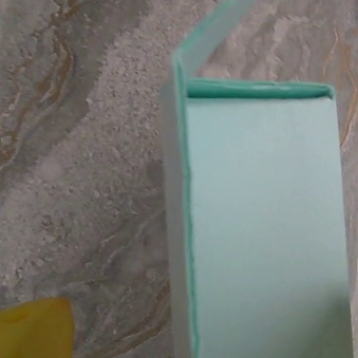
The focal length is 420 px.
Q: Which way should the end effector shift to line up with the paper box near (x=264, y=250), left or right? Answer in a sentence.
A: In this image, the paper box near (x=264, y=250) sits on the gripper's right.
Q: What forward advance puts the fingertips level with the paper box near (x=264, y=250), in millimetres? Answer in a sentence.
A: To be level with the paper box near (x=264, y=250), the gripper must still advance 9 mm.
